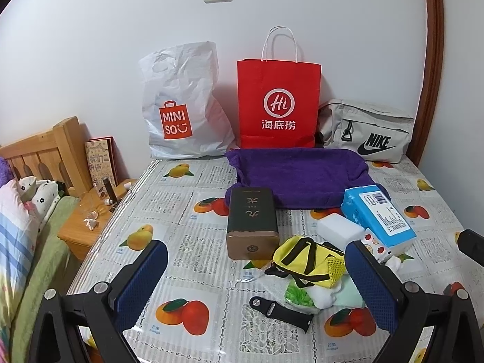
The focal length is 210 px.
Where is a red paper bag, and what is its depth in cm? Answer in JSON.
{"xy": [278, 104], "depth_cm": 55.8}
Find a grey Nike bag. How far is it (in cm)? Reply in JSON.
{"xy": [367, 134], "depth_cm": 57.2}
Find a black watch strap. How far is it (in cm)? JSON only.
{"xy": [280, 312], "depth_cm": 25.8}
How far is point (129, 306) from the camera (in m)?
0.06
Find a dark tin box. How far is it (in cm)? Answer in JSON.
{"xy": [252, 223], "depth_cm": 32.5}
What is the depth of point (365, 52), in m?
0.56
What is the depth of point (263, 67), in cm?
50.1
